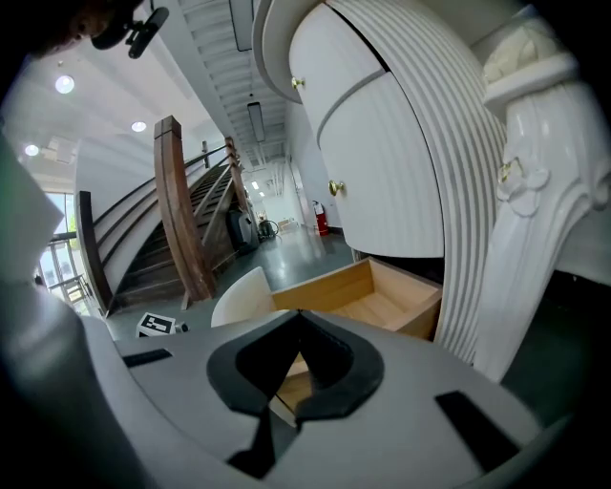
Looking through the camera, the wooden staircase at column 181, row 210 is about 0.7 m away.
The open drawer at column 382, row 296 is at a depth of 0.3 m.
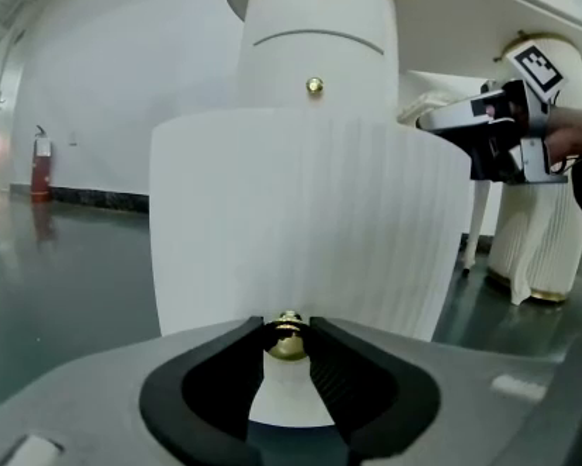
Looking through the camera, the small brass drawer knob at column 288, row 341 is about 0.1 m away.
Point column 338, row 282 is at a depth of 0.1 m.
